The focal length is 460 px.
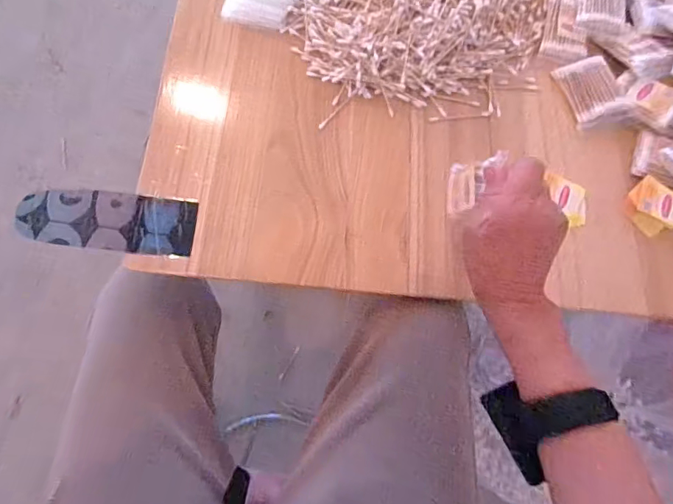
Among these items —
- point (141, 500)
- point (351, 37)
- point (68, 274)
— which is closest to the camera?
point (141, 500)

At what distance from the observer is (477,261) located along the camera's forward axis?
38.4 centimetres

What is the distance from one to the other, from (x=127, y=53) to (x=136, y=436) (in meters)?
0.92

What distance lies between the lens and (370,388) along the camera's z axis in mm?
478

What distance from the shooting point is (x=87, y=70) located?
1001mm

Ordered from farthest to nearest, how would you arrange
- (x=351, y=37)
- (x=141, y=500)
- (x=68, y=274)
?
(x=68, y=274)
(x=351, y=37)
(x=141, y=500)

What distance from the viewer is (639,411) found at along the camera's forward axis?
0.91m

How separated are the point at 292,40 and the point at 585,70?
1.139 ft

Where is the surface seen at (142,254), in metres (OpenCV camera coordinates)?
(-0.198, 0.001, 0.454)

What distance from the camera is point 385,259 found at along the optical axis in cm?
48.6

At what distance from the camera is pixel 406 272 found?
485 mm

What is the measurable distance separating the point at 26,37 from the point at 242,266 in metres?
1.05

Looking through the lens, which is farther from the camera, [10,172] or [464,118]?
[10,172]

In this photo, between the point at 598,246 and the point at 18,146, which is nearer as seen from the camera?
the point at 598,246

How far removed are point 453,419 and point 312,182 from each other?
0.898 feet

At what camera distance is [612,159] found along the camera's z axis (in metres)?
0.54

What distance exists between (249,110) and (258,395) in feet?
2.06

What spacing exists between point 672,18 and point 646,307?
1.106 feet

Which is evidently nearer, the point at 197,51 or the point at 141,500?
the point at 141,500

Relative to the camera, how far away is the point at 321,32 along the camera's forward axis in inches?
20.22

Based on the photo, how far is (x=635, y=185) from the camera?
52.4cm

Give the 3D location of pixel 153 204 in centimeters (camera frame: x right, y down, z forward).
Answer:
(-19.4, -5.1, 46.6)

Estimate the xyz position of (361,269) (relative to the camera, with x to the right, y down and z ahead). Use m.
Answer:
(0.024, 0.016, 0.480)
